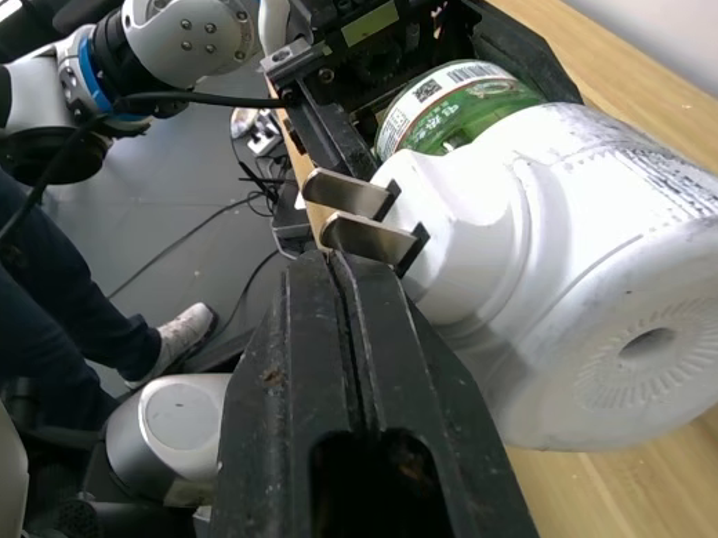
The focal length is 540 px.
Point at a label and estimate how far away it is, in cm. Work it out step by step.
Location: (467, 95)
Opposite edges: (376, 145), (510, 74)
Apparent size = sqrt((510 - 376)**2 + (145 - 74)**2) = 152 px
Real size ~ 3.7 cm
Distance = focal length * real size / apparent size = 540 * 3.7 / 152 = 13.1 cm
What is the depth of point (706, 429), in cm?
25.1
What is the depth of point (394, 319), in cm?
6.9
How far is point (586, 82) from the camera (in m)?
0.422
